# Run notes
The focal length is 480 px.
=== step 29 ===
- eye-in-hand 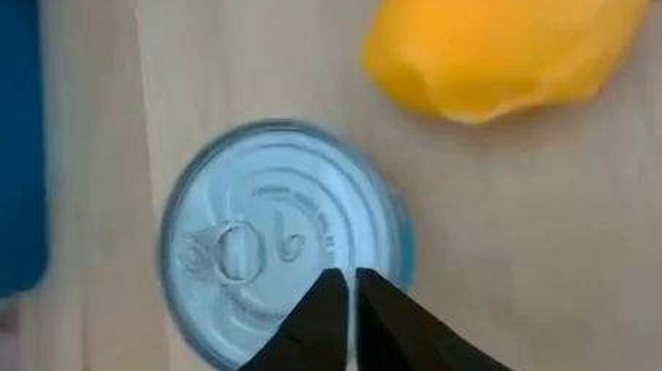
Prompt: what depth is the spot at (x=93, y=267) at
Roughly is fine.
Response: It's 22 centimetres away.

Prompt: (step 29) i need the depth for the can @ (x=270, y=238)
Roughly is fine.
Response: Maybe 15 centimetres.

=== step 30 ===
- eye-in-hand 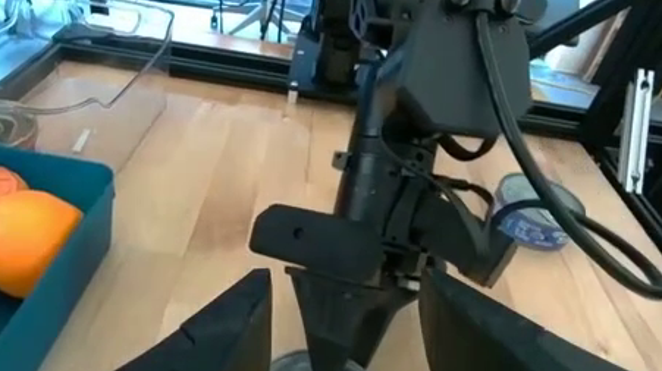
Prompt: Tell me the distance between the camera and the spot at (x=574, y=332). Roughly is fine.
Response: 41 centimetres.

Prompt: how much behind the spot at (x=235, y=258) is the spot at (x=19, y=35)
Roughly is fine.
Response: Something like 20 centimetres.

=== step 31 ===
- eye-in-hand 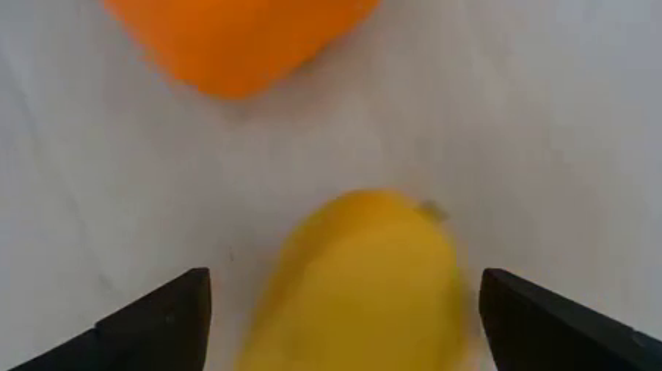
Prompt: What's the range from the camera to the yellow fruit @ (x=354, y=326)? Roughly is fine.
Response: Somewhere near 11 centimetres.

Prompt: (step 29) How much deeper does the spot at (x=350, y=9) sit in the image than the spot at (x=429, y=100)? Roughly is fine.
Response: Around 5 centimetres, I think.

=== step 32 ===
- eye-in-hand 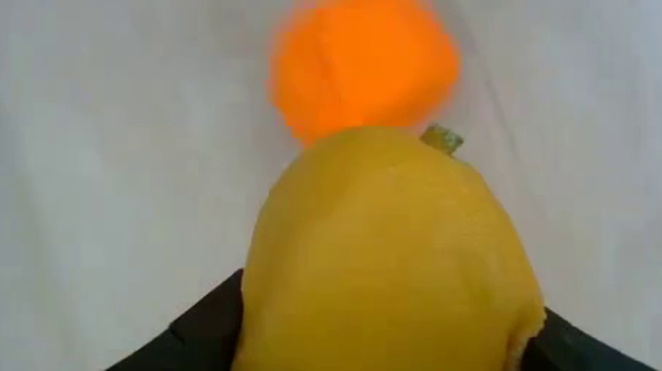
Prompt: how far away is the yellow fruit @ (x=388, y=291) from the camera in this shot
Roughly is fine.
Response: 7 centimetres, roughly.

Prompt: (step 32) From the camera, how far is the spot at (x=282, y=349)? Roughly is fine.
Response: 7 centimetres.

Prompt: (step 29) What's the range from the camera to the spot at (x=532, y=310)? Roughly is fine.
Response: About 16 centimetres from the camera.

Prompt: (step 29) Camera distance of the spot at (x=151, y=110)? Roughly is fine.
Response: About 22 centimetres.

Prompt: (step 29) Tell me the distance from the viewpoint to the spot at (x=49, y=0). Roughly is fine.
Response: That's 25 centimetres.

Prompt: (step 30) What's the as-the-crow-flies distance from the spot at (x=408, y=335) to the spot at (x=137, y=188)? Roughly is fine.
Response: Approximately 28 centimetres.

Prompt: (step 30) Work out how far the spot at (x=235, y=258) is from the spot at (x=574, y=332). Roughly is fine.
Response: About 29 centimetres, straight-line.

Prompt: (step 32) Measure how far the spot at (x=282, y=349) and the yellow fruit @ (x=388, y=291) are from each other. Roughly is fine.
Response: Close to 2 centimetres.

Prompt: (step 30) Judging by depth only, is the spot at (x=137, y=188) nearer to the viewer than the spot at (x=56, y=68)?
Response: yep

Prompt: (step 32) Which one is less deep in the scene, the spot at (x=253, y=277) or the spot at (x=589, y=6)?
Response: The spot at (x=253, y=277) is nearer the lens.

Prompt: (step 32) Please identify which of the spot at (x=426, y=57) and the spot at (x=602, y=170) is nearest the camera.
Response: It looks like the spot at (x=426, y=57) is nearer.

